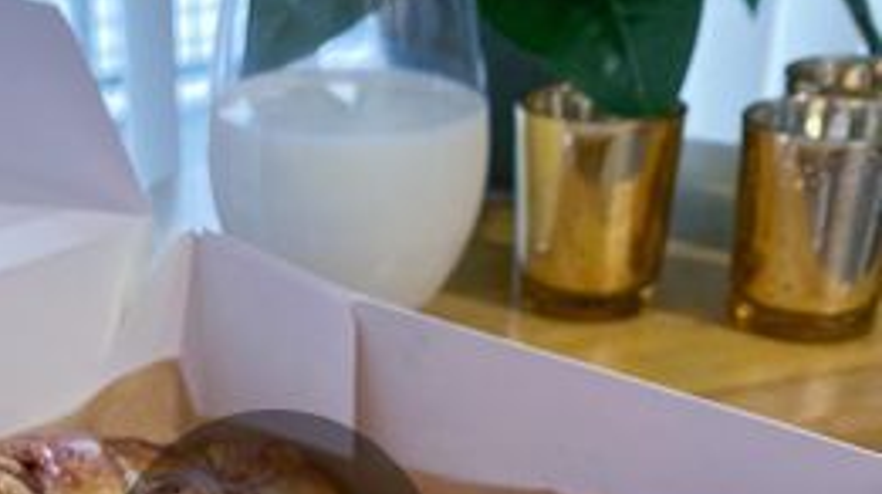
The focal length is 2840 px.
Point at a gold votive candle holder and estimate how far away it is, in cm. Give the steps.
Position in the image: (589, 201)
Endpoints: (589, 99), (589, 316)
Size in the image = 316 - 99 = 217 px
Physical size ≈ 6.5 cm
Depth = focal length · physical size / size in the image = 2840 · 6.5 / 217 = 85.1 cm
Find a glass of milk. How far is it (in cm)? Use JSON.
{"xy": [353, 106], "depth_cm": 81.2}
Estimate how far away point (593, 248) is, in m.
0.848
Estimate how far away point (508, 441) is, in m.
0.700
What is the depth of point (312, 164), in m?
0.798
